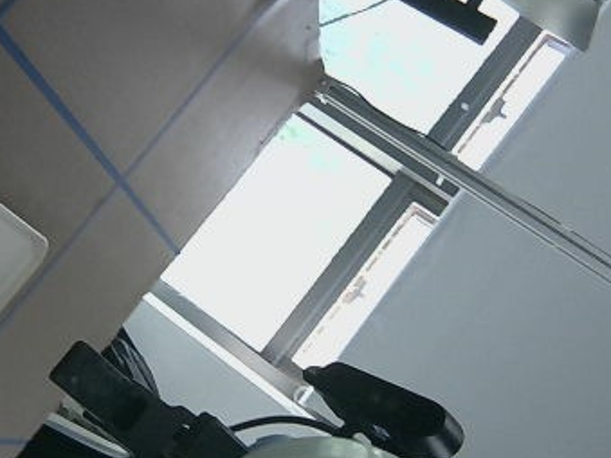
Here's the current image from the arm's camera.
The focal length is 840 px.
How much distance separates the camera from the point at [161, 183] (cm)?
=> 109.3cm
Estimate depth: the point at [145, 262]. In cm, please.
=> 121.0cm
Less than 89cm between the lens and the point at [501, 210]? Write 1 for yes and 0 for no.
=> 0
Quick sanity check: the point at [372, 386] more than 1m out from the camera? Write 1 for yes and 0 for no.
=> 0
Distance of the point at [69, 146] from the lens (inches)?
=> 33.0in
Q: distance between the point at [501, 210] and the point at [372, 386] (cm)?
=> 100.3cm
